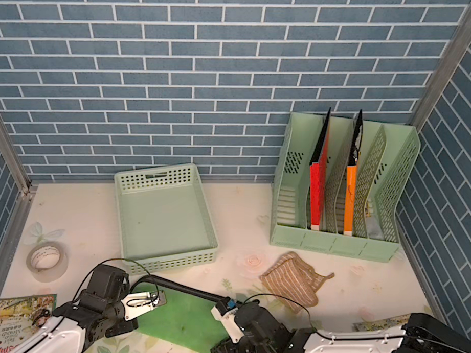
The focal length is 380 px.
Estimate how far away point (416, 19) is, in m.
0.880
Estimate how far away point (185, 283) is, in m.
0.996
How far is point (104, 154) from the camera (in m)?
1.185
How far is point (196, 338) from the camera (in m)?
0.886
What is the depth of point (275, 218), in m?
1.161
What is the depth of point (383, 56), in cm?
94.8
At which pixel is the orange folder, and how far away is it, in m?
(352, 167), 0.847 m
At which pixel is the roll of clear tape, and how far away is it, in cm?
(48, 262), 103.0 cm
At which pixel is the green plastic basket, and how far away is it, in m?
(164, 223), 1.127 m
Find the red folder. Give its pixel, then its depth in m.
(317, 174), 0.888 m
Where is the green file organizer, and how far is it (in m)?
(346, 179), 0.867 m
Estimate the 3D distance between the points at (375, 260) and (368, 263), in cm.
2.0
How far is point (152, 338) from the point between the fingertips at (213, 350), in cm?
14.7
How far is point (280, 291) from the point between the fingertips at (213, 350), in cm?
23.3
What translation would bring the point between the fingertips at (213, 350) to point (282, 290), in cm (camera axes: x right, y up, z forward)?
18.2, 12.0, 9.2
